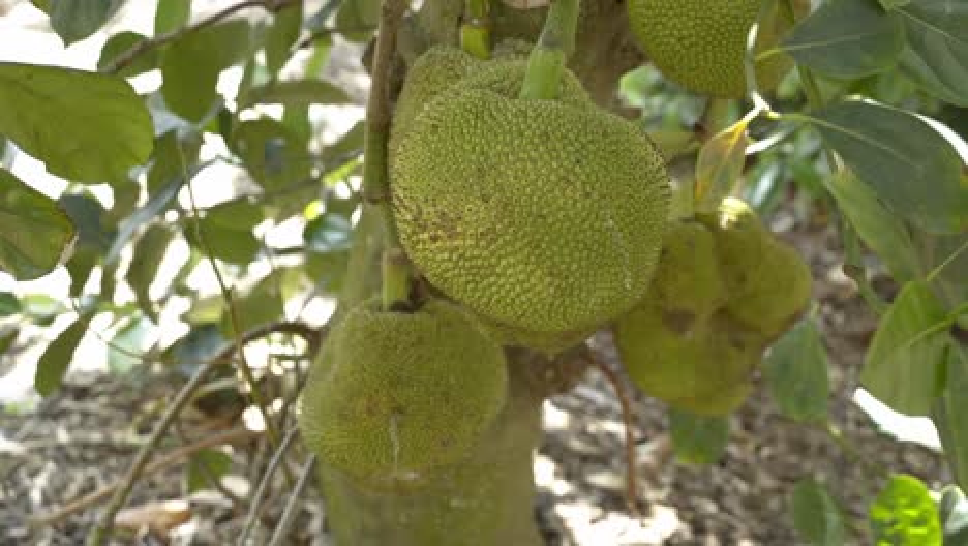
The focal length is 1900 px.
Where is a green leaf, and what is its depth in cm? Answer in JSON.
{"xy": [909, 352], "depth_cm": 146.9}
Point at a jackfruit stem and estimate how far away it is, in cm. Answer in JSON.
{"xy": [396, 280], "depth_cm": 176.4}
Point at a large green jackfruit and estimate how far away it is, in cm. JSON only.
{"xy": [530, 203], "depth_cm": 143.9}
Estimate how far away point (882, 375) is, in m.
1.445
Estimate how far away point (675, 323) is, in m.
1.970
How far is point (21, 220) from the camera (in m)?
1.535
